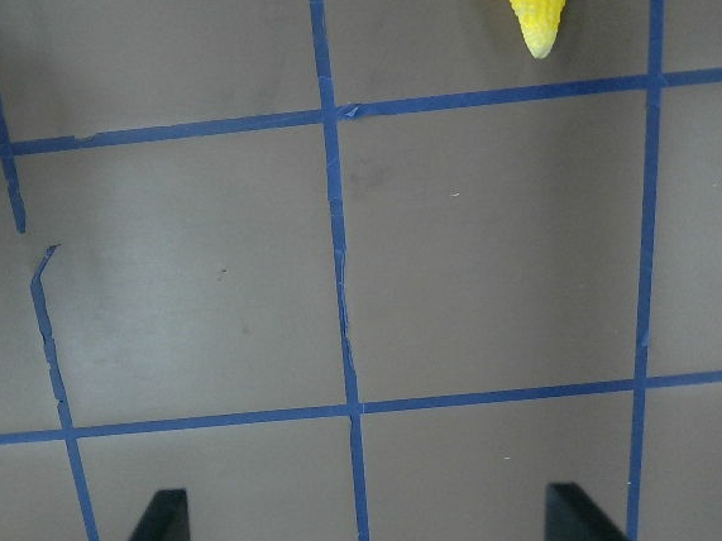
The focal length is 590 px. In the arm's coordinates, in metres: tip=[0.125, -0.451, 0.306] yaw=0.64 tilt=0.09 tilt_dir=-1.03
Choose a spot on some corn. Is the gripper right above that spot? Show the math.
Corn: at (540, 20)
Spot straight below the gripper: (340, 282)
Offset right in the image ≈ 0.135 m
Offset up in the image ≈ 0.183 m
Image right, in the arm's axes = (cos(yaw), sin(yaw)) = (cos(0.64), sin(0.64)) = (0.802, 0.597)
Image up, in the arm's axes = (-sin(yaw), cos(yaw)) = (-0.597, 0.802)
Move = offset right · image right + offset up · image up = 0.135 · (0.802, 0.597) + 0.183 · (-0.597, 0.802) = (-0.001, 0.227) m
New position = tip + move = (0.125, -0.451) + (-0.001, 0.227) = (0.124, -0.224) m
Distance to move = √((-0.001)² + 0.227²) = 0.227 m
Lined up (within 0.02 m)? 0.227 ≥ 0.02, so no
